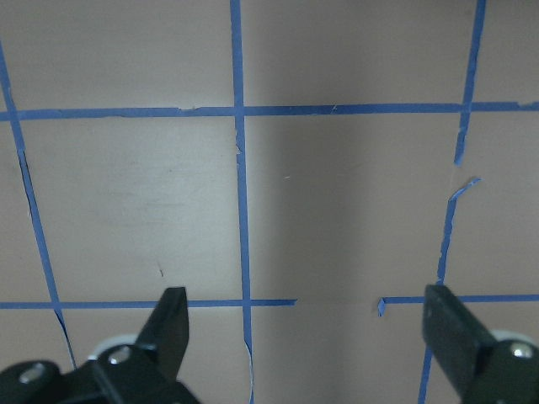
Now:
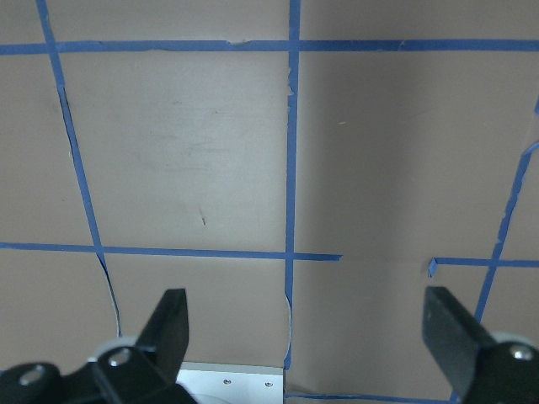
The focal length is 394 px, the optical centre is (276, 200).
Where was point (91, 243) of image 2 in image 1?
[49, 300]
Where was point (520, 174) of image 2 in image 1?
[450, 218]
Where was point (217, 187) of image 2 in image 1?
[174, 240]
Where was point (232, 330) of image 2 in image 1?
[193, 381]
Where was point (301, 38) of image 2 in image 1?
[245, 104]
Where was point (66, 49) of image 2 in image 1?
[26, 116]
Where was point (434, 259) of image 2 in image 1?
[382, 299]
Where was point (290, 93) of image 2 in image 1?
[238, 152]
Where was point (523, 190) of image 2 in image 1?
[454, 232]
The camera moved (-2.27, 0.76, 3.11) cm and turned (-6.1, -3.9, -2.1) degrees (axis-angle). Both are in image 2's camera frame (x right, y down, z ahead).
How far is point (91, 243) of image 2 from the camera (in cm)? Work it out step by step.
In image 1: (49, 300)
Lens distortion: small
With the camera's turn undone = (49, 300) rotated by (6.1, 3.9, 2.1) degrees = (85, 246)
Disparity in x = 85 - 91 = -6 px, too small to triangulate
Depth by eye: about 48.3 cm
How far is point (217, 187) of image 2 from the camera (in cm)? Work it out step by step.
In image 1: (174, 240)
Lens distortion: small
With the camera's turn undone = (174, 240) rotated by (6.1, 3.9, 2.1) degrees = (202, 194)
Disparity in x = 202 - 217 = -15 px
Pixels from centre = 202 - 276 = -74 px
Depth = (focal length * move right - pixels from centre * move ahead) / disparity = (394 * (-2.27) - (-74) * 3.11) / (-15) = (-894.38 - (-230.14)) / (-15) = -664.24 / (-15) = 44.3 cm
